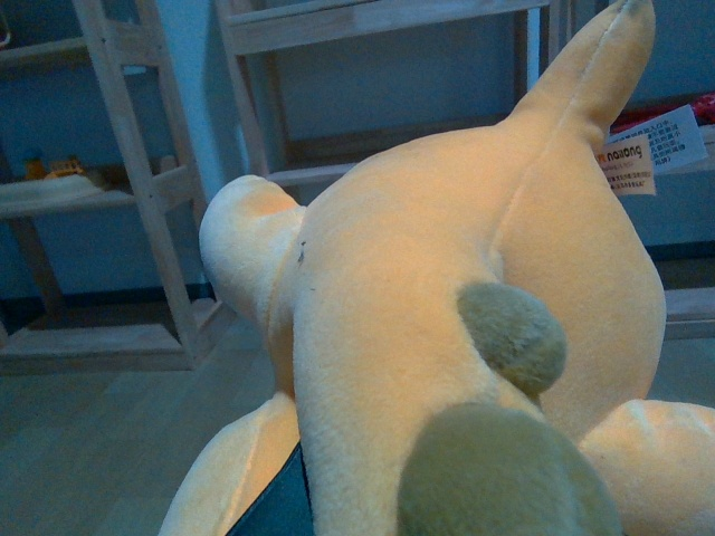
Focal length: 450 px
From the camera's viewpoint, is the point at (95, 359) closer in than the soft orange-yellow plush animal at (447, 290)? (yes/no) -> No
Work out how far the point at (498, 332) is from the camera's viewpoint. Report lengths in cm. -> About 6.9 cm.
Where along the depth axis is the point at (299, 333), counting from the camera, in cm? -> 8.1 cm or so.
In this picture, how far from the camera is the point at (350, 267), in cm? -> Approximately 8.2 cm.
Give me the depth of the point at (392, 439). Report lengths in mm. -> About 61 mm.
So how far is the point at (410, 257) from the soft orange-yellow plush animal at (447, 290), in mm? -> My estimate is 9 mm.
